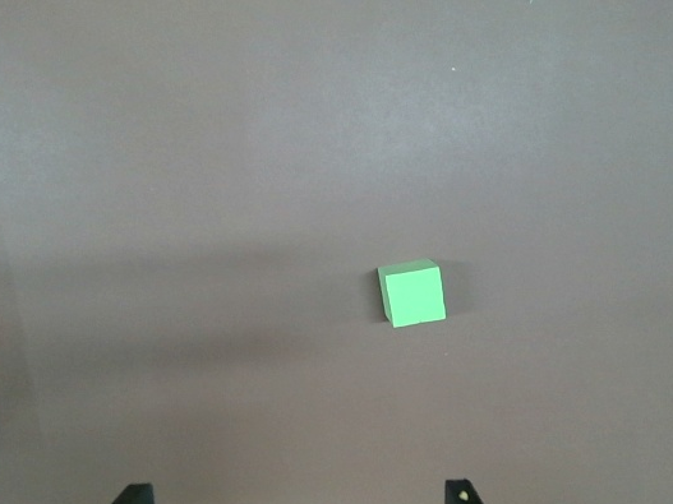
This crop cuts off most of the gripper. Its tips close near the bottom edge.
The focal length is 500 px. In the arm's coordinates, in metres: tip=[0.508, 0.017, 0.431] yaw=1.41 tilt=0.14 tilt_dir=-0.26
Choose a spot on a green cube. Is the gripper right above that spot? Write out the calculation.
Green cube: at (411, 283)
Spot straight below the gripper: (326, 267)
Offset right in the image ~ 0.093 m
Offset up in the image ~ -0.009 m
Image right, in the arm's axes = (cos(yaw), sin(yaw)) = (cos(1.41), sin(1.41)) = (0.160, 0.987)
Image up, in the arm's axes = (-sin(yaw), cos(yaw)) = (-0.987, 0.160)
Move = offset right * image right + offset up * image up = 0.093 * (0.160, 0.987) + (-0.009) * (-0.987, 0.160) = (0.024, 0.090) m
New position = tip + move = (0.508, 0.017) + (0.024, 0.090) = (0.532, 0.107) m
Length of the move = sqrt(0.024**2 + 0.090**2) = 0.093 m
Lined up (within 0.02 m)? 0.093 >= 0.02, so no
